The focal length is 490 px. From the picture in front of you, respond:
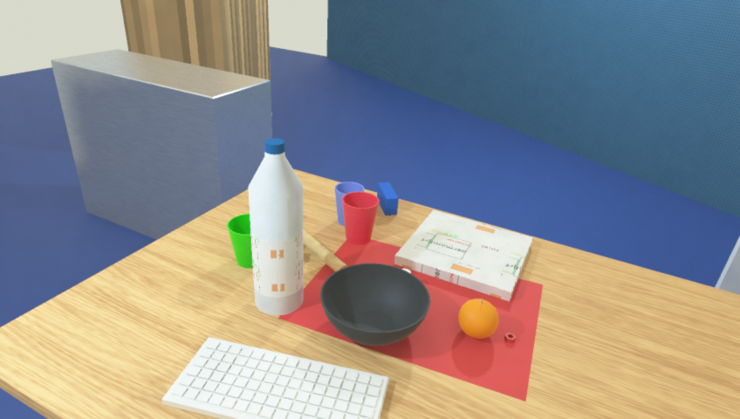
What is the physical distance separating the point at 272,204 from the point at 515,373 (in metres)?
0.472

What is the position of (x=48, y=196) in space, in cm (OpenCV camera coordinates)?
(-162.7, -6.4, 250.1)

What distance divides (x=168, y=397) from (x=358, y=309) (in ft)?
1.121

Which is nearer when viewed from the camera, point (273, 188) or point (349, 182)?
point (273, 188)

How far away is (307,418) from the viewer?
67.5 cm

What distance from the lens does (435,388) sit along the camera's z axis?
75.6 centimetres

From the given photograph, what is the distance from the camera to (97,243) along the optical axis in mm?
2164

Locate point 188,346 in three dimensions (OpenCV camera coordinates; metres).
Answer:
(-0.293, 0.223, 0.800)

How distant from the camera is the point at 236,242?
964mm

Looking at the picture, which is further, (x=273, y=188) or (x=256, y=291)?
(x=256, y=291)

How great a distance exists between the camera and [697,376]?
81.3 cm

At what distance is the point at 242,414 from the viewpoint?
0.678 m

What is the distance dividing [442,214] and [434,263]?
21.9cm

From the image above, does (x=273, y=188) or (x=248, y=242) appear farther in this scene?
(x=248, y=242)

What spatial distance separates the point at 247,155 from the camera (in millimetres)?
1974

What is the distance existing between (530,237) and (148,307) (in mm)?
808

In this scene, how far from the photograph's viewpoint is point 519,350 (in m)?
0.840

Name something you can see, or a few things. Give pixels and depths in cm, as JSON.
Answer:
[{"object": "bowl", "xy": [374, 303], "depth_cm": 91.3}, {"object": "box", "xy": [467, 254], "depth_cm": 105.3}, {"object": "keyboard", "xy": [273, 386], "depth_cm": 72.3}, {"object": "cup", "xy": [359, 216], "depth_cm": 105.7}]
